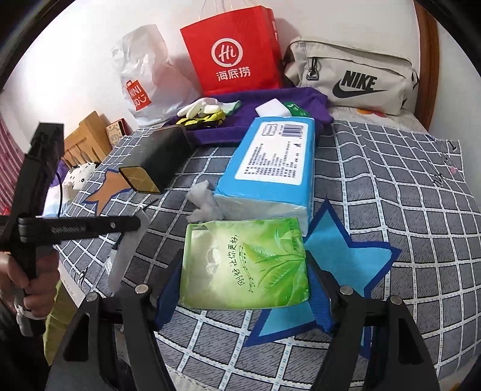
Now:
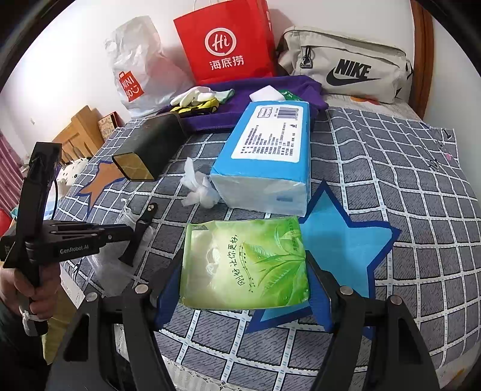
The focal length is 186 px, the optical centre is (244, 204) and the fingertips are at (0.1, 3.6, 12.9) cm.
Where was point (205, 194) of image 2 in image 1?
[209, 212]
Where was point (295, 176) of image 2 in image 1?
[296, 199]
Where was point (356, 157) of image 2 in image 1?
[359, 175]
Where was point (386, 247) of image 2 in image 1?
[384, 268]
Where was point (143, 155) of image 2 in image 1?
[149, 168]
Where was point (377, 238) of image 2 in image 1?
[376, 258]
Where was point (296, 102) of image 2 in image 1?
[301, 119]
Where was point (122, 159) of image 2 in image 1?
[128, 170]
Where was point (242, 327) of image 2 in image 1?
[241, 340]
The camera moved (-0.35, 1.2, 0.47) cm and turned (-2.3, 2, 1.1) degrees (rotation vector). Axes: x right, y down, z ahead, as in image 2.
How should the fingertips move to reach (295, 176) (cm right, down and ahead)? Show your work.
In image 1: (296, 199)
Lens distortion: small
Without the rotation = (296, 199) rotated by (2.3, -2, -1.1) degrees = (289, 191)
Parallax in y = 191 - 176 = 15 px
Pixels from centre = 191 - 204 = -13 px
Depth = (focal length * move down - pixels from centre * move ahead) / parallax = (186 * 1.2 - (-13) * 0.47) / 15 = (223.2 - (-6.11)) / 15 = 229.31 / 15 = 15.3 cm
Right of the camera = (x - centre x) * depth / focal length = (295 - 244) * 15.3 / 186 = 4.2 cm
Down from the camera = (y - centre y) * depth / focal length = (176 - 204) * 15.3 / 186 = -2.3 cm
From the fingertips = (right, down, depth) - fingertips = (4.2, -2.3, 15.3) - (0.1, 3.6, 12.9) = (4.1, -5.9, 2.4) cm
Between the fingers? no
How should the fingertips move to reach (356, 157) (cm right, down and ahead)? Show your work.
In image 1: (359, 175)
Lens distortion: too large to triangulate
Depth by eye ≈ 20.6 cm
Right of the camera ≈ 14.7 cm
Down from the camera ≈ -6.2 cm
From the fingertips = (right, down, depth) - fingertips = (14.7, -6.2, 20.6) - (0.1, 3.6, 12.9) = (14.6, -9.8, 7.7) cm
Between the fingers? no
